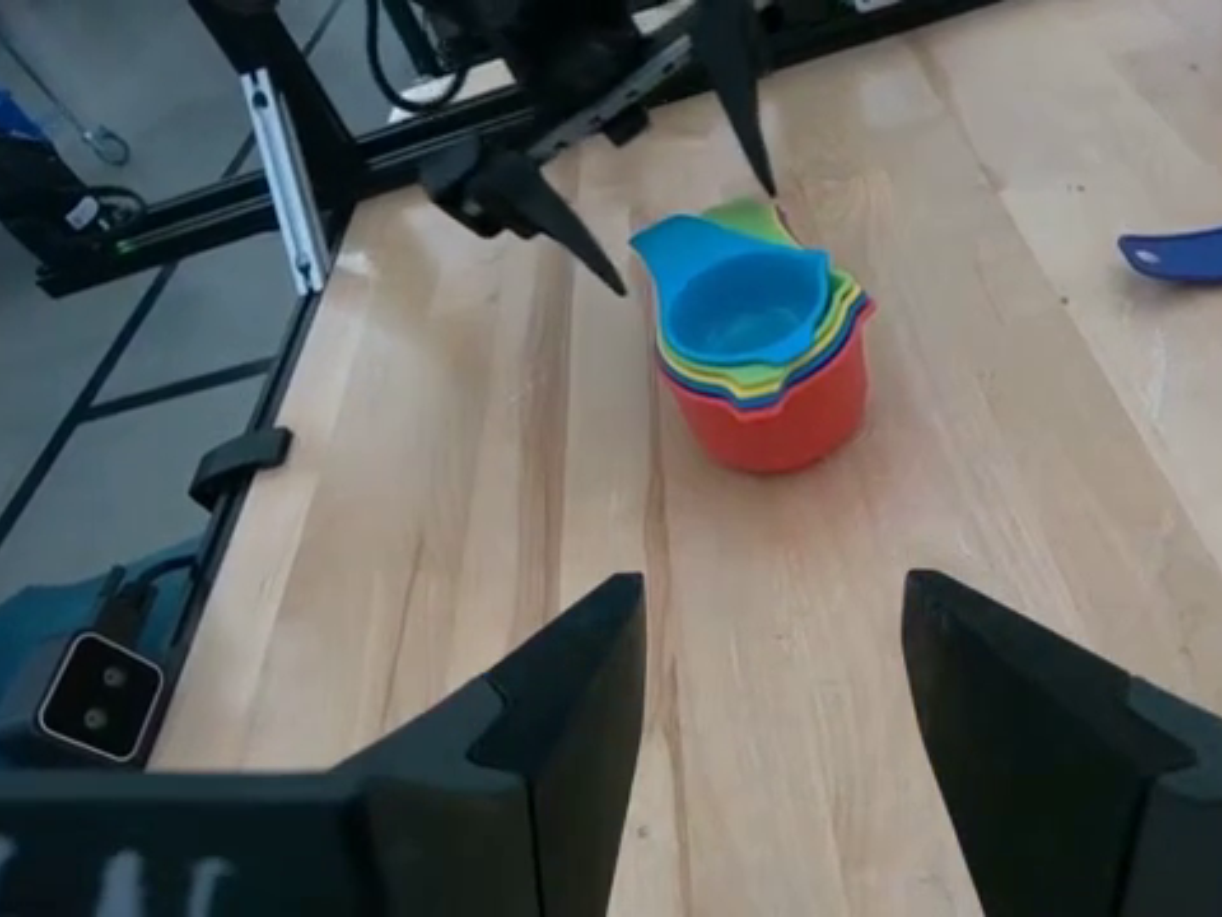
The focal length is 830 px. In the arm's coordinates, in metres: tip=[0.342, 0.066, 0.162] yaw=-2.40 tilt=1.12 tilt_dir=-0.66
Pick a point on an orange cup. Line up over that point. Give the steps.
Orange cup: at (770, 441)
Where the gripper would land: (923, 914)
Error right in the picture: about -0.025 m
Error up in the picture: about 0.157 m
Picture right, in the arm's axes = (cos(yaw), sin(yaw)) = (cos(-2.40), sin(-2.40)) = (-0.737, -0.675)
Picture up, in the arm's axes = (-sin(yaw), cos(yaw)) = (0.675, -0.737)
Move = error right * picture right + error up * picture up = -0.025 * (-0.737, -0.675) + 0.157 * (0.675, -0.737) = (0.124, -0.099) m
Target = tip + move = (0.342, 0.066) + (0.124, -0.099) = (0.466, -0.033) m
Distance to move = sqrt(0.124^2 + (-0.099)^2) = 0.159 m
Lined up to begin with (within 0.02 m)? 0.159 >= 0.02, so no
